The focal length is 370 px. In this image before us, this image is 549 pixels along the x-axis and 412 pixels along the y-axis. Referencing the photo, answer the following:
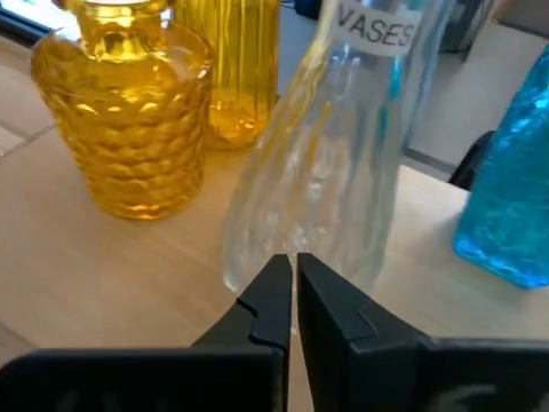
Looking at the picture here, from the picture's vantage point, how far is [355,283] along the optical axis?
179 mm

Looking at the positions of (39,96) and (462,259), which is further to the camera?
(39,96)

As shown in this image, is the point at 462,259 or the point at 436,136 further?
the point at 436,136

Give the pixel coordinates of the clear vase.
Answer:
(325, 172)

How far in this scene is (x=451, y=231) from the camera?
211 mm

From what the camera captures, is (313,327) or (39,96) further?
(39,96)

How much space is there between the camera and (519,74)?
2.520 meters

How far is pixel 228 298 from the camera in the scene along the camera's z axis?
16.7cm

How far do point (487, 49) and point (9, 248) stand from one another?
3265 millimetres

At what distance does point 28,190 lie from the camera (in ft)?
0.627

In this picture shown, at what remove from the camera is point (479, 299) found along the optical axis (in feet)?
0.601

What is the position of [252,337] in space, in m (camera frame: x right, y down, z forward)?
(-0.004, 0.021, 0.060)

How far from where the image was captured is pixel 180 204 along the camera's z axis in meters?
0.191

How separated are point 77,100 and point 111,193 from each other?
0.051 meters

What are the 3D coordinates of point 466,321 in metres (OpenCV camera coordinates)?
(0.088, 0.053, 0.175)

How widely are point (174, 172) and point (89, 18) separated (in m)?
0.070

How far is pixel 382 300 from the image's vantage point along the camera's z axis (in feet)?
0.579

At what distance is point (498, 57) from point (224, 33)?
3.102 metres
